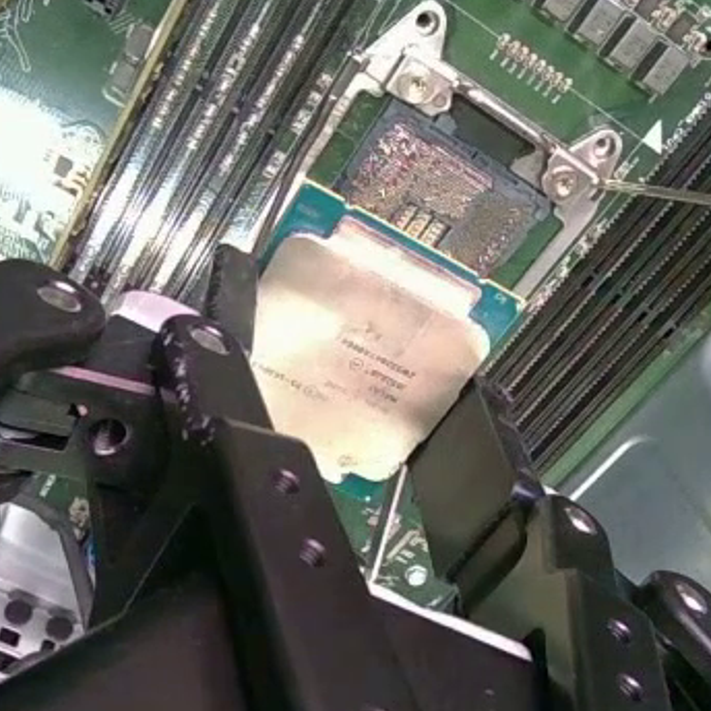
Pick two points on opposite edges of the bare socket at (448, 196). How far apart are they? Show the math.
Real size ≈ 5.2 cm
Endpoints: (363, 143), (524, 244)
Size in the image = √((524 − 363)² + (244 − 143)²) = 190 px
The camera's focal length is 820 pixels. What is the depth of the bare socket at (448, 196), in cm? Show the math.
Depth = focal length × real size ÷ size in the image = 820 × 5.2 ÷ 190 = 22.4 cm
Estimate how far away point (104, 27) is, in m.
0.196
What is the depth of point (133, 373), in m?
0.108
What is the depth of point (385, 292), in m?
0.138
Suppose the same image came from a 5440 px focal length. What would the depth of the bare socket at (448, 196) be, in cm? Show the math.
Depth = focal length × real size ÷ size in the image = 5440 × 5.2 ÷ 190 = 148.9 cm
